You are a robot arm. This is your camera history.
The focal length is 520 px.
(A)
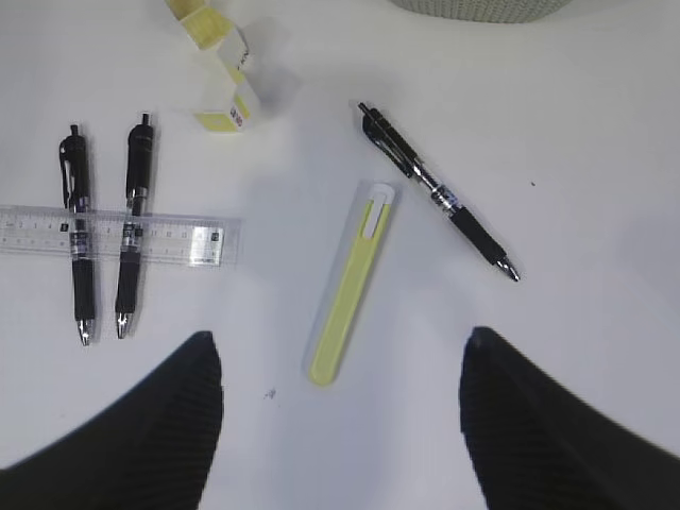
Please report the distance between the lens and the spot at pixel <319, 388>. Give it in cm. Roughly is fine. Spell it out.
Thirty-two centimetres
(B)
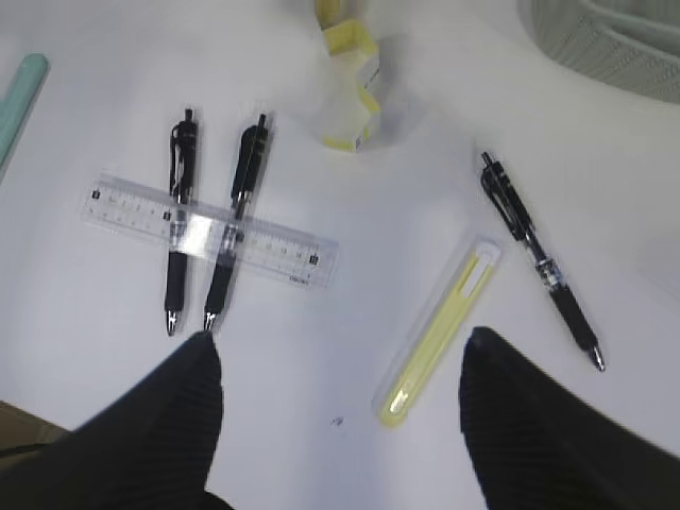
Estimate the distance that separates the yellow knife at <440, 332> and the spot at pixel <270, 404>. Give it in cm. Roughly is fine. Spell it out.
Twelve centimetres
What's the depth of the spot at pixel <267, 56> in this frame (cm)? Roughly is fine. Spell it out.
Thirty-five centimetres
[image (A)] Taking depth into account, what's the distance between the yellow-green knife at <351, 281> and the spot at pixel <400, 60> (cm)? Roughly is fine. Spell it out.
Fifteen centimetres
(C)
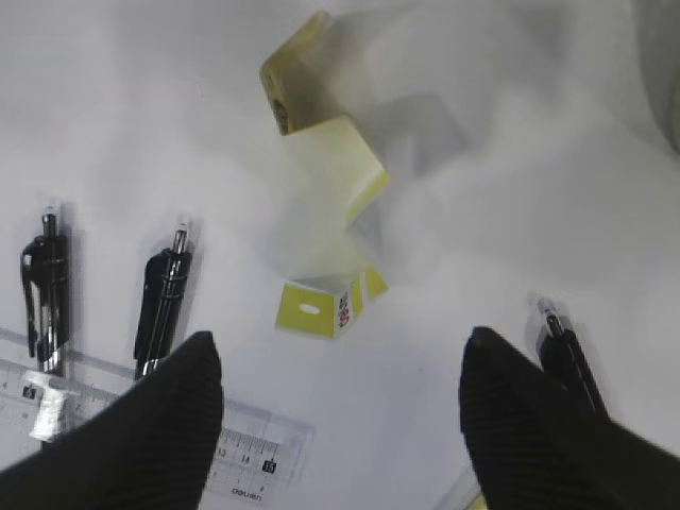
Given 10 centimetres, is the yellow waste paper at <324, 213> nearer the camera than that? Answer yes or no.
No
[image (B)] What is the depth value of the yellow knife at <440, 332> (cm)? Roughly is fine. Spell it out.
Thirty-two centimetres
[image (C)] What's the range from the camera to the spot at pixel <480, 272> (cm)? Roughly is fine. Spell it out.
Twenty centimetres
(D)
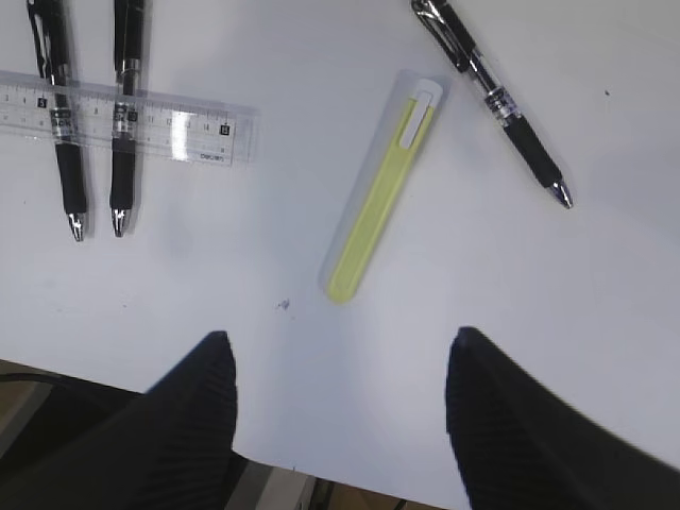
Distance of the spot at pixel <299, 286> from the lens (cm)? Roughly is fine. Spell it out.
Thirty centimetres
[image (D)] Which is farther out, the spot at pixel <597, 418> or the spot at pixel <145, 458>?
The spot at pixel <597, 418>
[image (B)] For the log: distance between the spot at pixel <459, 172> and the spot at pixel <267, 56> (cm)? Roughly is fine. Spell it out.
Fifteen centimetres
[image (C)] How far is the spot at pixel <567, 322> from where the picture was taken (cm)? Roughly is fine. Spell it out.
Twenty-one centimetres
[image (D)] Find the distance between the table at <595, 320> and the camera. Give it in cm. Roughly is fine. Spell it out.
Twenty-nine centimetres
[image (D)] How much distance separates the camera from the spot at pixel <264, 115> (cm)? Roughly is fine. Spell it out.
Twenty-nine centimetres
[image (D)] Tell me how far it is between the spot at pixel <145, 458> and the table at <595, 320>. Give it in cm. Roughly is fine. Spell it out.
Twenty-seven centimetres
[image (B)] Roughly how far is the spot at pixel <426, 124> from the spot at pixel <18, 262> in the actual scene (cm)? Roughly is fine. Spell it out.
Twenty-nine centimetres
